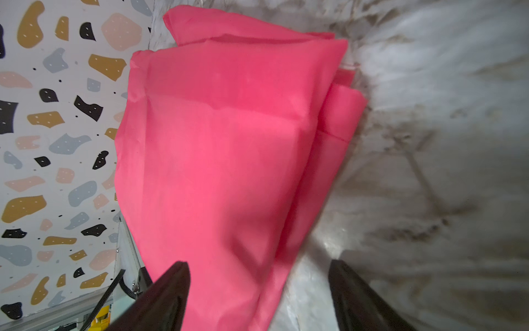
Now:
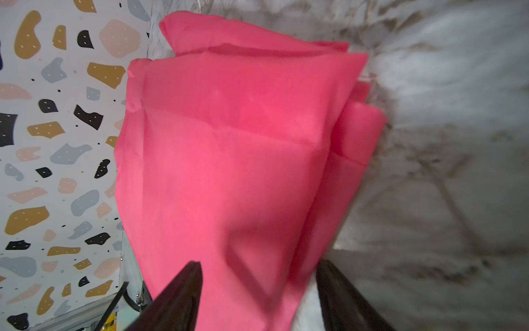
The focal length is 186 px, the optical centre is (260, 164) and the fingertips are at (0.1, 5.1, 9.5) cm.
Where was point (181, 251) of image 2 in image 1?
[180, 232]
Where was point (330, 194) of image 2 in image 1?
[317, 168]
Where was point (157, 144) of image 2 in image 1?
[159, 128]
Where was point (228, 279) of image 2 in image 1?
[223, 257]
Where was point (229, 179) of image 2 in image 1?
[226, 156]
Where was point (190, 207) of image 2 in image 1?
[189, 186]
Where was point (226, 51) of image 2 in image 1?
[226, 39]
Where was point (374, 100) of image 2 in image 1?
[357, 86]
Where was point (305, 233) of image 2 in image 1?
[295, 206]
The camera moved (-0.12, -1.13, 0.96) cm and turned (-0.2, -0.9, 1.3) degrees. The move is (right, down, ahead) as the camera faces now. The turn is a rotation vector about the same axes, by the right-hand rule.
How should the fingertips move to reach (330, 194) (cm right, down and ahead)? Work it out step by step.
In image 1: (317, 168)
Lens distortion: small
Without the rotation = (317, 168) rotated by (0.2, 0.9, -1.3) degrees = (320, 166)
Shift in y = 166 - 194 = -28 px
Pixels from centre = 166 - 164 = 2 px
Depth = (focal length * move down - pixels from centre * move ahead) / shift = (186 * (-1.13) - 2 * 0.96) / (-28) = (-210.18 - 1.92) / (-28) = -212.1 / (-28) = 7.6 cm
Right of the camera = (x - centre x) * depth / focal length = (330 - 260) * 7.6 / 186 = 2.9 cm
Down from the camera = (y - centre y) * depth / focal length = (194 - 164) * 7.6 / 186 = 1.2 cm
From the fingertips = (right, down, depth) - fingertips = (2.9, 1.2, 7.6) - (0.1, 5.1, 9.5) = (2.8, -3.9, -1.9) cm
Is that point where the fingertips would close? no
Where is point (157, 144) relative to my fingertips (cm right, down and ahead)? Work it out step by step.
In image 1: (159, 128)
Lens distortion: small, but non-square pixels can throw off triangulation
Depth ≈ 13.9 cm
Right of the camera = (x - centre x) * depth / focal length = (157 - 260) * 13.9 / 186 = -7.7 cm
Down from the camera = (y - centre y) * depth / focal length = (144 - 164) * 13.9 / 186 = -1.5 cm
From the fingertips = (right, down, depth) - fingertips = (-7.7, -1.5, 13.9) - (0.1, 5.1, 9.5) = (-7.8, -6.6, 4.4) cm
Is that point where the fingertips would close? no
